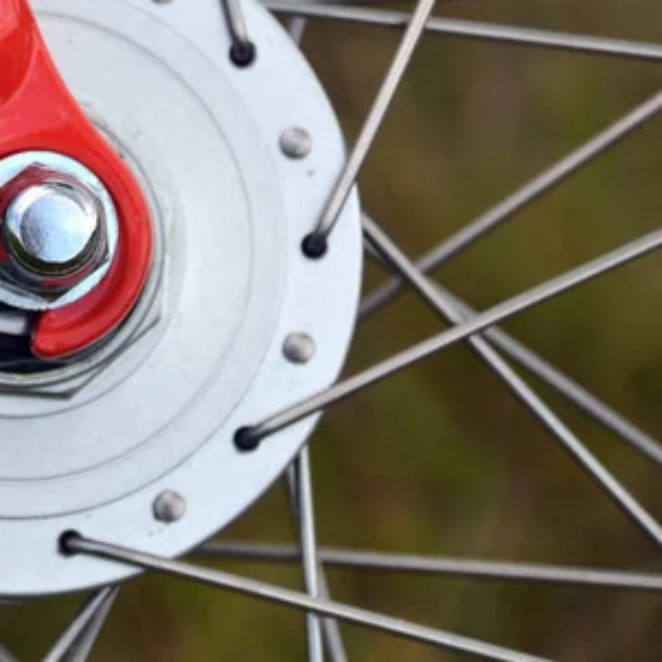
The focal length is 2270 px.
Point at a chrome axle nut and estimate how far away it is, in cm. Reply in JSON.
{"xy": [38, 231], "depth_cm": 26.8}
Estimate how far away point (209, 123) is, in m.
0.303
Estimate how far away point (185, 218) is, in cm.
30.2
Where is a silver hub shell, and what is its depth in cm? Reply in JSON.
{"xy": [108, 400], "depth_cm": 30.0}
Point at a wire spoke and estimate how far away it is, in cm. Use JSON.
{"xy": [518, 200], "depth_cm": 32.8}
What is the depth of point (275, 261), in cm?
30.2
